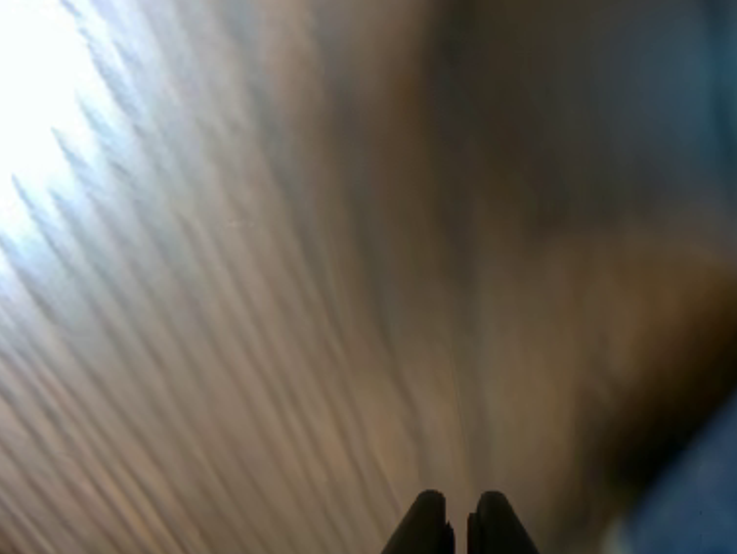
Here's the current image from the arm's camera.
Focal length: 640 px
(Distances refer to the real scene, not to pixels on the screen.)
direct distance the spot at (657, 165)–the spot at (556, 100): 1.2 inches
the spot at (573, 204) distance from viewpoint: 5.3 inches
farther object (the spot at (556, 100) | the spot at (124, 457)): the spot at (124, 457)
